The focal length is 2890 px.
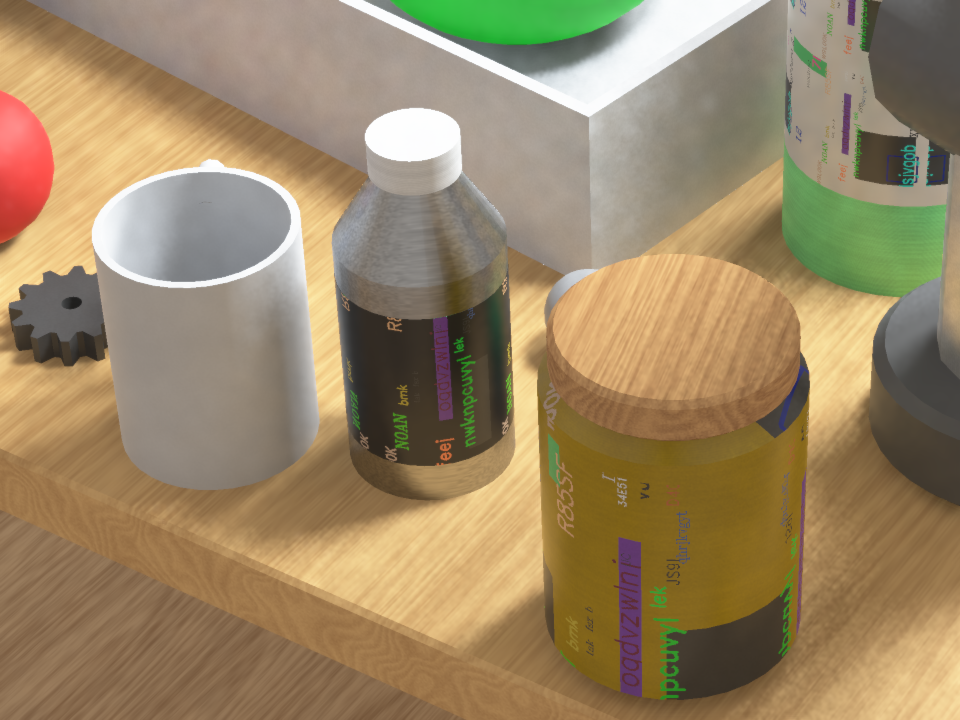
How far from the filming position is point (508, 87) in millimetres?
1032

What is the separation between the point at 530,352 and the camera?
3.368ft

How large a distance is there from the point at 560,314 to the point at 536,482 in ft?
0.444

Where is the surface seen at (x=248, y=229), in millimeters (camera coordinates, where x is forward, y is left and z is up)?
(984, 79, 44)

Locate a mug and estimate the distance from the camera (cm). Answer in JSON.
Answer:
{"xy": [210, 341], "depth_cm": 93.5}

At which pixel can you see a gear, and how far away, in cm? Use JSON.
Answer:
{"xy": [60, 318], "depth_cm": 103.4}

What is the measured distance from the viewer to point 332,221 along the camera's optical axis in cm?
109.5

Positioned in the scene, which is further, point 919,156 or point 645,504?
point 919,156

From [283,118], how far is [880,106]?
0.853 ft

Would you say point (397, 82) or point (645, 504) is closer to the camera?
point (645, 504)

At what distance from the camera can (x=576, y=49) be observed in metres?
1.179

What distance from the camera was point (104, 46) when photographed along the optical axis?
1201 millimetres

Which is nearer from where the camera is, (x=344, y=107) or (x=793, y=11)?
(x=793, y=11)

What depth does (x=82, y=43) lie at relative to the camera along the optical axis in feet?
3.949

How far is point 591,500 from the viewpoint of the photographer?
2.758 ft

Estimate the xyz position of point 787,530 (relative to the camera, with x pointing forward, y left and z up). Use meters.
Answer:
(0.859, -0.091, -0.051)

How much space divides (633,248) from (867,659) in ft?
0.733

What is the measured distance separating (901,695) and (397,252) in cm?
20.8

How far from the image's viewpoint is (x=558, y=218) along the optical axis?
3.440ft
